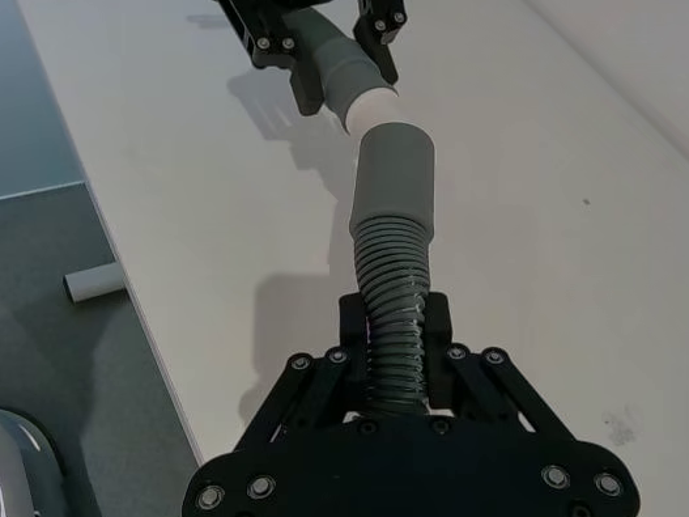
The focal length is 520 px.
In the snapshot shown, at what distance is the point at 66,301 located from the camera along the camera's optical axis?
4.383 feet

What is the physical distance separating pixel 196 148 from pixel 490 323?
0.205 meters

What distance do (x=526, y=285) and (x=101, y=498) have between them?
1142 mm

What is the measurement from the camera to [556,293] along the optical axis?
1.070 feet

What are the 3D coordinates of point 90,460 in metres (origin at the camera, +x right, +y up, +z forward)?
(-0.557, -0.443, 1.169)

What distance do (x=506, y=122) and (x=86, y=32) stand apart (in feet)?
1.030

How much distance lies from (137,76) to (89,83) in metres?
0.028

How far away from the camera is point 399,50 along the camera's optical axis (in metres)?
0.441

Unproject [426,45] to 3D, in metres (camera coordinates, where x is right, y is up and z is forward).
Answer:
(0.074, 0.193, 0.454)

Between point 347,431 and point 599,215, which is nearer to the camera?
point 347,431

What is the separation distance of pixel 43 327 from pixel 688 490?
137.5cm

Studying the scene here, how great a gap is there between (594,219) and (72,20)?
385mm

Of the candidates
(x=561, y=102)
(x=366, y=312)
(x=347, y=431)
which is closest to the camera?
(x=347, y=431)

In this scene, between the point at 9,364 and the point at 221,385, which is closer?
the point at 221,385

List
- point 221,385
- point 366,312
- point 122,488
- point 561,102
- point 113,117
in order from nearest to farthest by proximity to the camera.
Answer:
point 366,312, point 221,385, point 113,117, point 561,102, point 122,488

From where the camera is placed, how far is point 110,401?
1235 millimetres

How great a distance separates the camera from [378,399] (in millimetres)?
151

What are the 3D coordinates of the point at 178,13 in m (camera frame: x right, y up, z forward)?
(-0.118, 0.174, 0.365)

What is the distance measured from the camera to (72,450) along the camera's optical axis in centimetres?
117.2

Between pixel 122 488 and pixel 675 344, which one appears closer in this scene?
pixel 675 344

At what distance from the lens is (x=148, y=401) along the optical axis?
49.16 inches

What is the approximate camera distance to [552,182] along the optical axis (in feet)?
1.242

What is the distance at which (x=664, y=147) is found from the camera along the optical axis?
17.13 inches
